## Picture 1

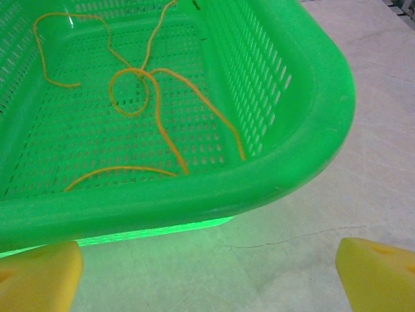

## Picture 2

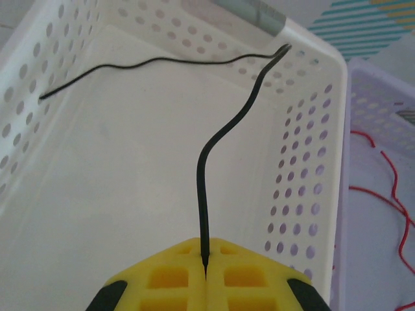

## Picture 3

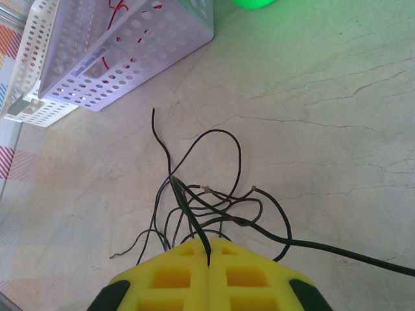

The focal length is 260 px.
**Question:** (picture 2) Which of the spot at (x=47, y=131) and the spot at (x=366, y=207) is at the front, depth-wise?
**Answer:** The spot at (x=47, y=131)

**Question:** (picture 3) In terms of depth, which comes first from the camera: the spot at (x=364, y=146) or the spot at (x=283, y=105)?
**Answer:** The spot at (x=364, y=146)

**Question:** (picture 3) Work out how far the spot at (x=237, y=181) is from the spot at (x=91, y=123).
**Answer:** Around 29.9 centimeters

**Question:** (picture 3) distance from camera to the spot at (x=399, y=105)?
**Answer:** Around 14.5 centimeters

